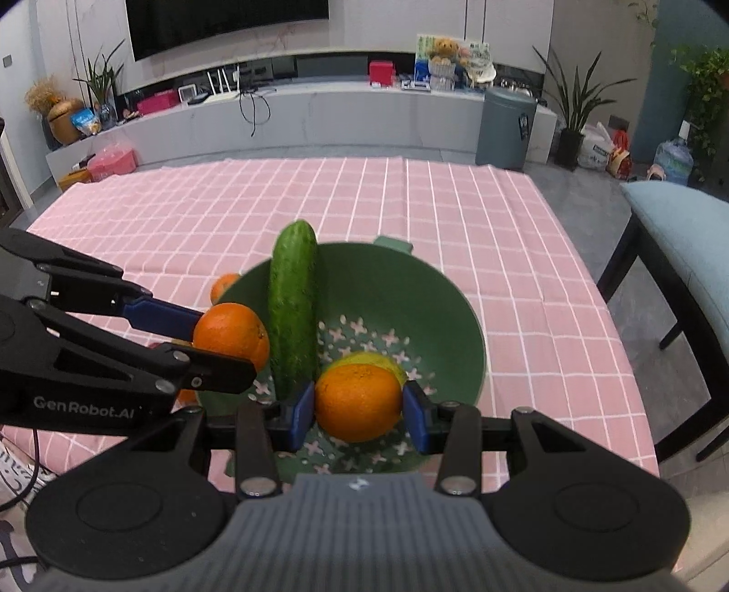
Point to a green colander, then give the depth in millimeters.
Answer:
[433, 319], 267 millimeters

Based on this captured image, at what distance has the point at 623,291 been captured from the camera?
2.972 ft

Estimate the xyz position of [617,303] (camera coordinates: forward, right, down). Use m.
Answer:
(0.873, 0.835, -0.009)

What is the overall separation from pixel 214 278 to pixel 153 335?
0.325 ft

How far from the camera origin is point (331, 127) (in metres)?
1.541

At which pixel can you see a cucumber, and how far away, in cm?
(294, 310), 23.6 cm

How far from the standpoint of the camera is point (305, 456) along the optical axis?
236 mm

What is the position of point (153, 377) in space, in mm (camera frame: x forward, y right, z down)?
(93, -65, 22)

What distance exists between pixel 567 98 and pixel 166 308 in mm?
2012

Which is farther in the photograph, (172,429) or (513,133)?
(513,133)

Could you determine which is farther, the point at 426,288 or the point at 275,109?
the point at 275,109

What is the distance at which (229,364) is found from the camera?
0.141m

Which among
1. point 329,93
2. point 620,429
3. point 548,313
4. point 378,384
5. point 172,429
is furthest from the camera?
point 329,93

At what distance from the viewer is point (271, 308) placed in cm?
24.0

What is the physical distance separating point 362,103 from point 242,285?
60.18 inches

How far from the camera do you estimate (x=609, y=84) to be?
1.239m

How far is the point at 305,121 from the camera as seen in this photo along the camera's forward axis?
1524mm

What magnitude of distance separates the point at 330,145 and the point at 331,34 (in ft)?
2.125

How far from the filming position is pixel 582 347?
294mm
